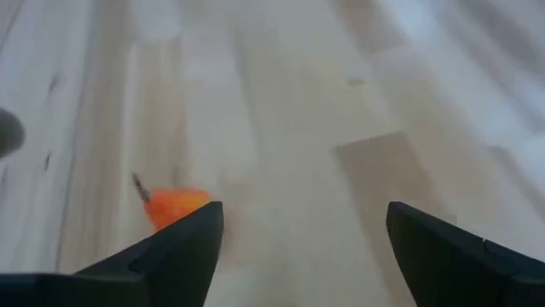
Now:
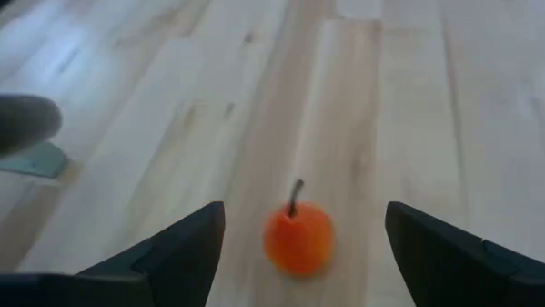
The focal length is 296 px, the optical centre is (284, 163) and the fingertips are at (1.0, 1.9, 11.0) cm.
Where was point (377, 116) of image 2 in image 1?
[186, 118]
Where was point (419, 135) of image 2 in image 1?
[224, 125]
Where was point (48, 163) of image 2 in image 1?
out of view
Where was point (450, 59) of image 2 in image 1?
[239, 55]
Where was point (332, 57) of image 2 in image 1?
[142, 79]
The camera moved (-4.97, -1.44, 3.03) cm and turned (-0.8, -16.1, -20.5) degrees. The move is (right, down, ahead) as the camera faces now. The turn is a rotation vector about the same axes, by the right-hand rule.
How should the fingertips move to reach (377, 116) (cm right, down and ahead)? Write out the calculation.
Same point in image 1: (186, 118)
Lens distortion: small
With the camera's turn undone = (186, 118) rotated by (0.8, 16.1, 20.5) degrees = (292, 100)
Shift in x = 292 - 377 = -85 px
Pixels from centre = 292 - 284 = 8 px
Depth = (focal length * move right - pixels from centre * move ahead) / shift = (296 * (-4.97) - 8 * 3.03) / (-85) = (-1471.12 - 24.24) / (-85) = -1495.36 / (-85) = 17.6 cm
Right of the camera = (x - centre x) * depth / focal length = (377 - 284) * 17.6 / 296 = 5.5 cm
Down from the camera = (y - centre y) * depth / focal length = (116 - 163) * 17.6 / 296 = -2.8 cm
From the fingertips = (right, down, depth) - fingertips = (5.5, -2.8, 17.6) - (1.0, 1.9, 11.0) = (4.5, -4.7, 6.6) cm
Between the fingers? no
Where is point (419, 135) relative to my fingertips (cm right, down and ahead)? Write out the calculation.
Same point in image 1: (224, 125)
Lens distortion: small
With the camera's turn undone = (224, 125) rotated by (0.8, 16.1, 20.5) degrees = (324, 118)
Shift in x = 324 - 419 = -95 px
Pixels from centre = 324 - 284 = 40 px
Depth = (focal length * move right - pixels from centre * move ahead) / shift = (296 * (-4.97) - 40 * 3.03) / (-95) = (-1471.12 - 121.2) / (-95) = -1592.32 / (-95) = 16.8 cm
Right of the camera = (x - centre x) * depth / focal length = (419 - 284) * 16.8 / 296 = 7.7 cm
Down from the camera = (y - centre y) * depth / focal length = (135 - 163) * 16.8 / 296 = -1.6 cm
From the fingertips = (right, down, depth) - fingertips = (7.7, -1.6, 16.8) - (1.0, 1.9, 11.0) = (6.7, -3.5, 5.8) cm
Between the fingers? no
